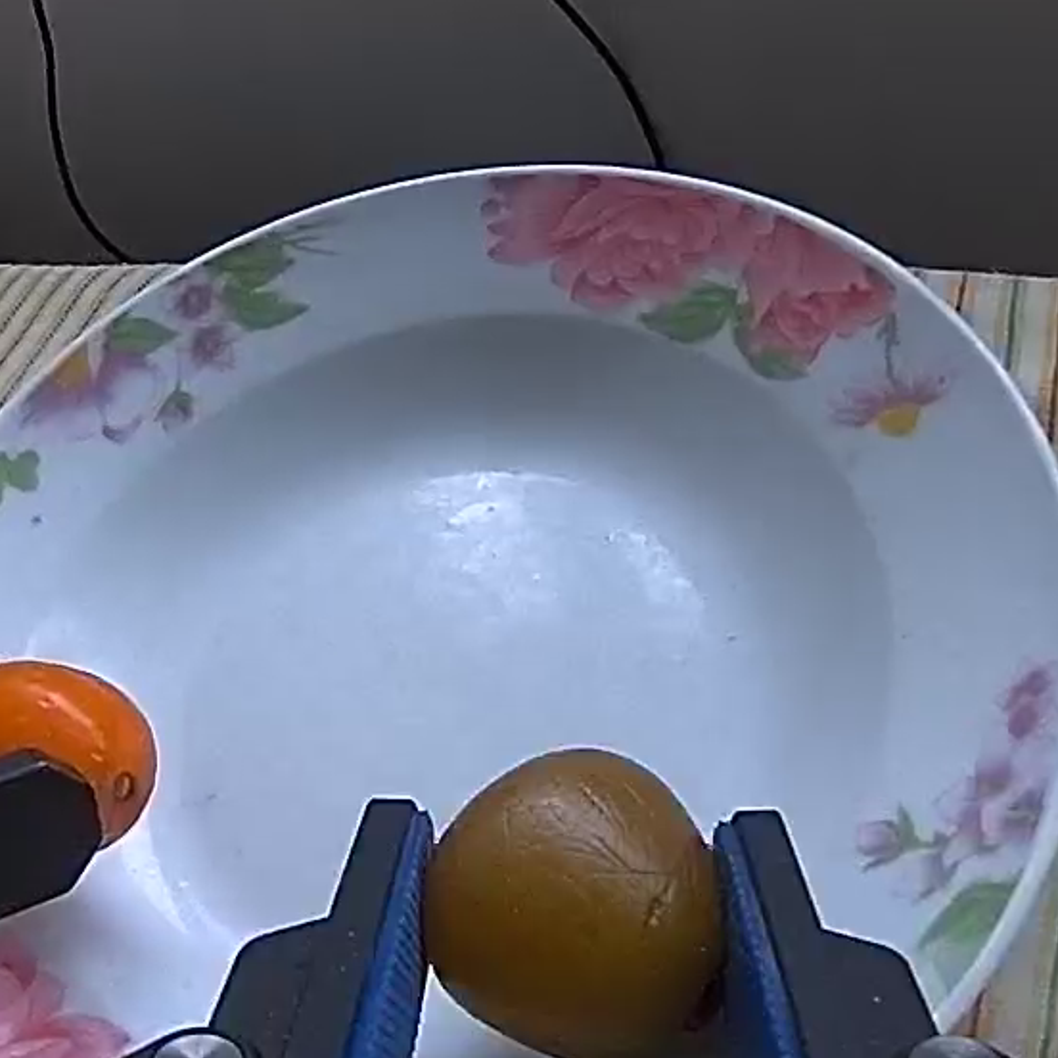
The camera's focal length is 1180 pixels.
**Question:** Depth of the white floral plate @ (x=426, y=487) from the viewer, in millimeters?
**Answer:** 194 millimeters.

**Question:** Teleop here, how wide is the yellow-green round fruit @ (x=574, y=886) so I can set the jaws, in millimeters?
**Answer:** 30 millimeters.

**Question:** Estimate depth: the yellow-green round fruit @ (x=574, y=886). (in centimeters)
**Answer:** 10.5 centimeters.

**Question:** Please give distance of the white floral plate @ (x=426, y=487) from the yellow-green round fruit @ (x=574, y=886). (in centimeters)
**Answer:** 10.1 centimeters.

